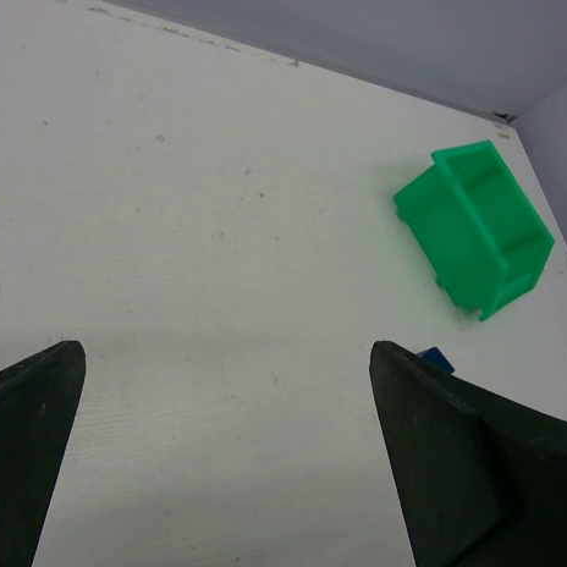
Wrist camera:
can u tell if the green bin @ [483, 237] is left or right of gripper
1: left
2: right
2
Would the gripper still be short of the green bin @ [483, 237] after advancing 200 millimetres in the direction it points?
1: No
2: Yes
2
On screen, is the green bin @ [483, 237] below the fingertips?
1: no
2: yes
1
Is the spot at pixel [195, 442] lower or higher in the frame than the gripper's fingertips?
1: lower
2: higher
1
